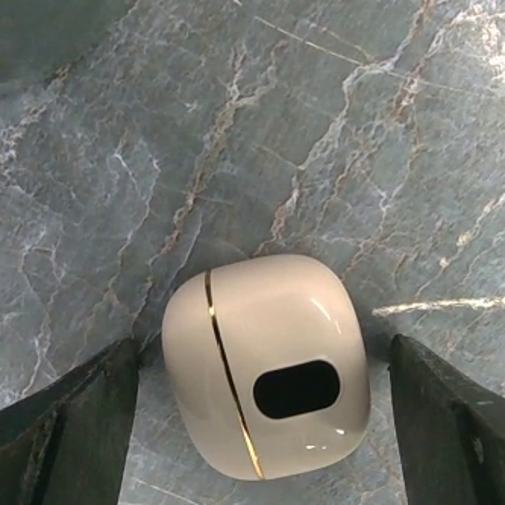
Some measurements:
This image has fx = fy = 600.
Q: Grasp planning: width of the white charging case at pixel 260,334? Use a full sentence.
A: A grasp on the white charging case at pixel 260,334 requires a jaw opening of about 4.3 centimetres.
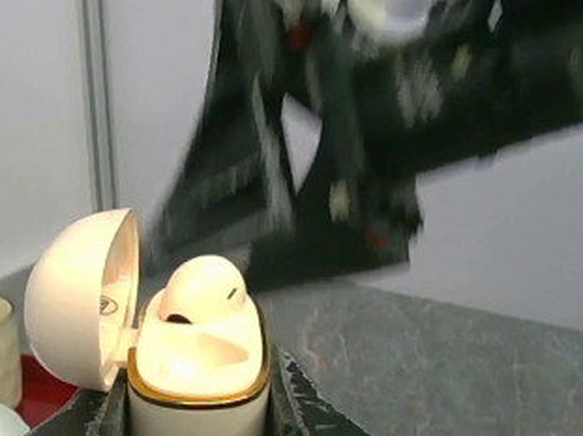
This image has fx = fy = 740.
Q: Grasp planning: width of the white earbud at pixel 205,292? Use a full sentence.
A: A grasp on the white earbud at pixel 205,292 requires a jaw opening of about 1.6 centimetres.
